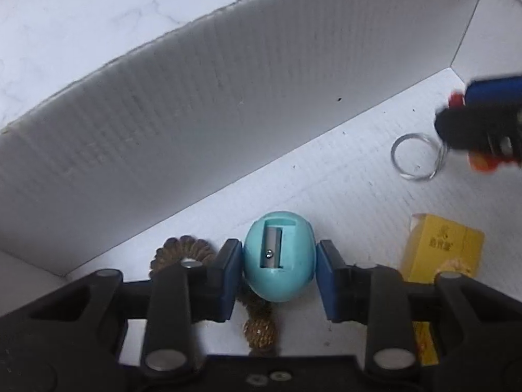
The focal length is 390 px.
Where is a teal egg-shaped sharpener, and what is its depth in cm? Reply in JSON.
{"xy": [279, 245], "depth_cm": 15.4}
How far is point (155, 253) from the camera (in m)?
0.19
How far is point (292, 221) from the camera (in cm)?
16.0
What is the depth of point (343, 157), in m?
0.21
